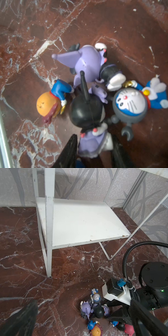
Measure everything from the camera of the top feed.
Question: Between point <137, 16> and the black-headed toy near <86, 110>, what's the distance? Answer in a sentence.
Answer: I'd say 11.6 cm.

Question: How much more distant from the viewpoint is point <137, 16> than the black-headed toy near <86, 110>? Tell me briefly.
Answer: Close to 2.7 cm.

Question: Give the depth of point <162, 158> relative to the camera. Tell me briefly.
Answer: 7.9 cm.

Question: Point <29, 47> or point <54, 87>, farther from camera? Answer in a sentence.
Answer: I'd go with point <29, 47>.

